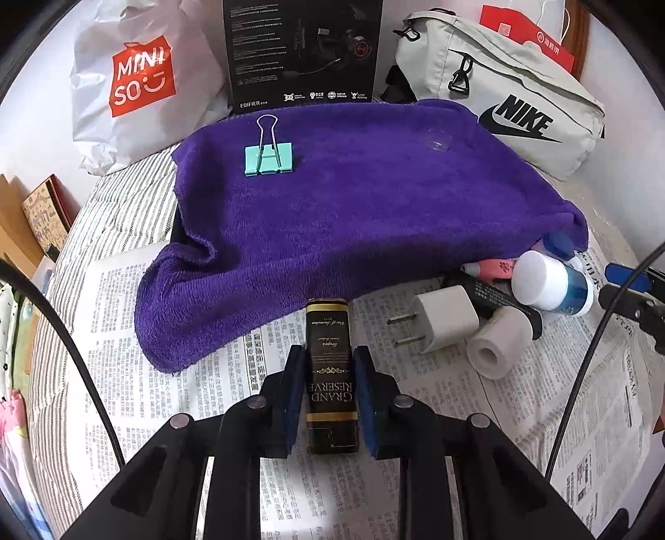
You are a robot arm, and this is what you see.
Ranking point 422,87 and point 415,485 by distance from the camera, which comes out farther? point 422,87
How far is point 491,315 located from point 405,176? No need to be exact. 14 cm
Is point 405,176 nearer to the point the photo was taken from than point 294,70? yes
Work out how much farther point 309,121 lies from the camera than point 491,315 does. No need to be exact. 9 cm
How far is point 371,155 from me, looking through this camera? No need to be exact. 22 cm
